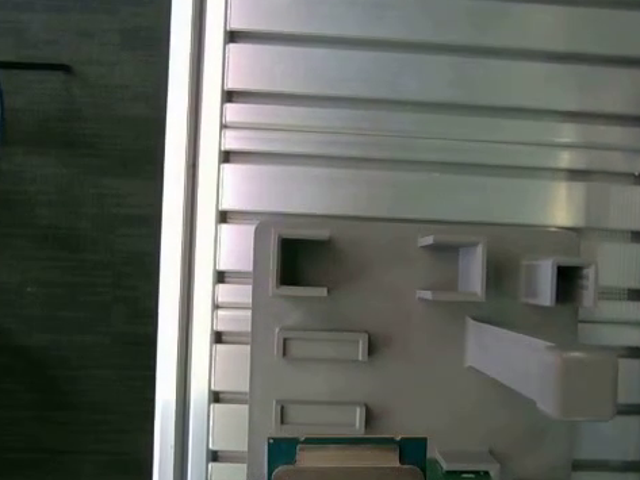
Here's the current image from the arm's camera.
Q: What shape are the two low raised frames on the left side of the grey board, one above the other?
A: They are elongated rectangles.
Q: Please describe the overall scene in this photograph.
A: A grey board with several raised holders and a tall angled post rests on a ribbed metal surface. A dark floor is visible to the left, beyond the edge of the metal surface. At the bottom of the image, part of a green and metallic component can be seen.
Q: Range to the ribbed aluminium bench at (436, 79)? Use a full sentence.
A: The camera sees the ribbed aluminium bench at (436, 79) at a depth of 363 millimetres.
Q: Please tell me the depth of the grey plastic tray at (409, 349) as seen from the camera. Use a full sentence.
A: The range from the camera to the grey plastic tray at (409, 349) is 348 millimetres.
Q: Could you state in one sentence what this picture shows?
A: The picture shows a view from above of a grey fixture with moulded holders, placed on a slatted metal work surface beside a dark floor.
